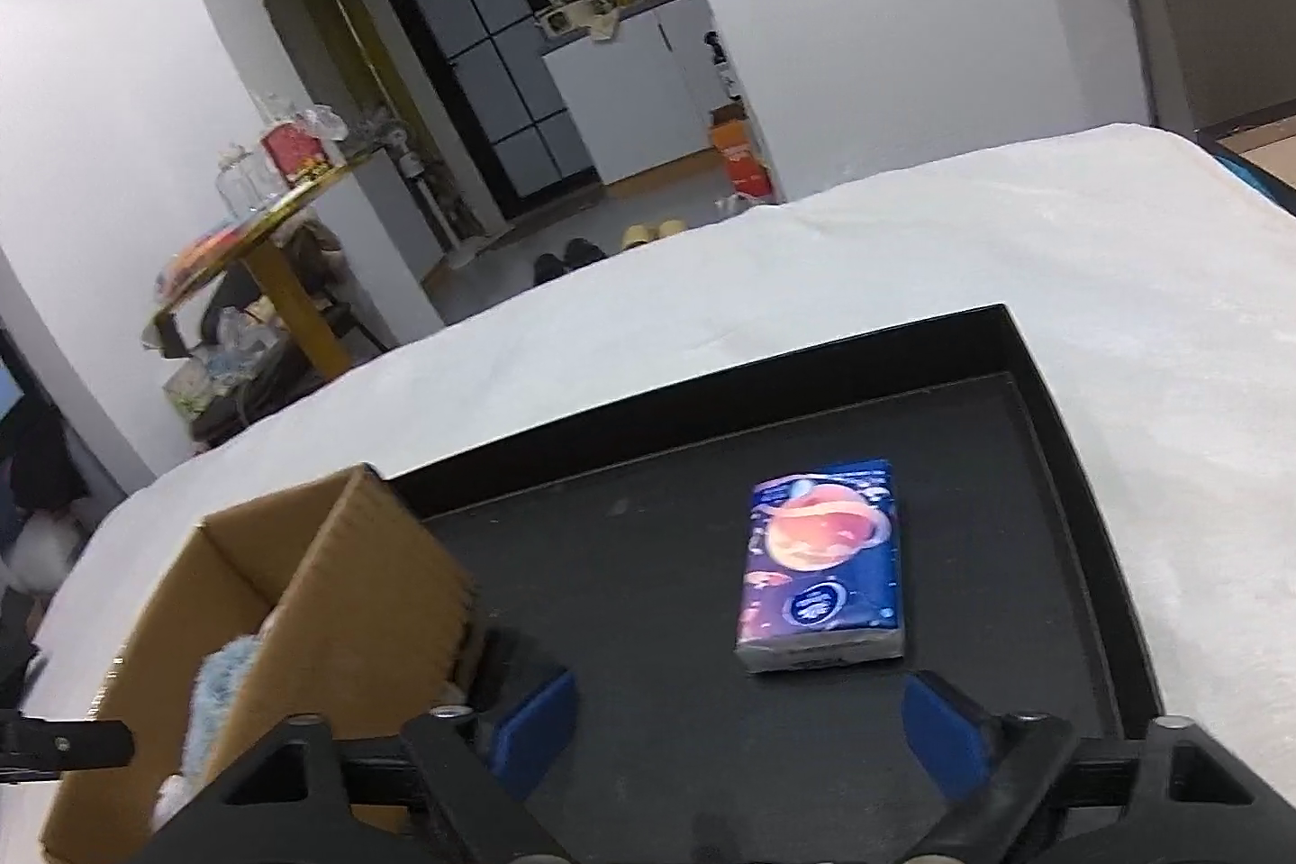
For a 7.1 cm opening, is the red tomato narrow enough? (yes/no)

not in view

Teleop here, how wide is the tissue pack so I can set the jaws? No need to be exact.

5 cm

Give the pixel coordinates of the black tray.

(1072, 462)

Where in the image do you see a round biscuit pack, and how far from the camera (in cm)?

not in this picture

